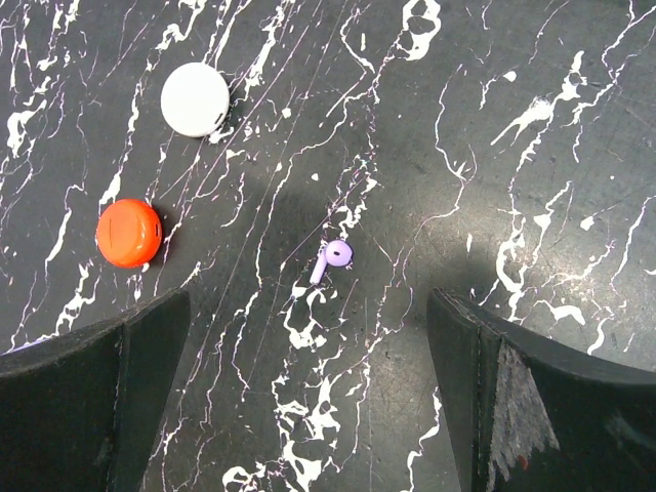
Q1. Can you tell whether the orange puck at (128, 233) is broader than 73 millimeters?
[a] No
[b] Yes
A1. a

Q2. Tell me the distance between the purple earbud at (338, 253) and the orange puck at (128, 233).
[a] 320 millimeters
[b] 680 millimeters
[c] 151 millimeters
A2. c

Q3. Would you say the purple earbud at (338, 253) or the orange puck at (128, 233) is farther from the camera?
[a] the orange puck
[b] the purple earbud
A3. a

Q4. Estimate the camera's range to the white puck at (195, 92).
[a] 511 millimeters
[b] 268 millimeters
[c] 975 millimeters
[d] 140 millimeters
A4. b

